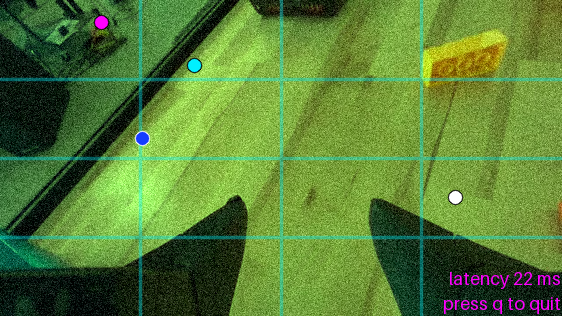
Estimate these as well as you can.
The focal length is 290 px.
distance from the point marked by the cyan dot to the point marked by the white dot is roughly 36.7 cm
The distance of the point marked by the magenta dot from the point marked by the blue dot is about 304.2 cm.
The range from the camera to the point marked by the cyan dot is 41.3 cm.
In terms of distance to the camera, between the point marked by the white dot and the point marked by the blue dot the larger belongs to the point marked by the blue dot.
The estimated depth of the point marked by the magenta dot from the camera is 264.8 cm.
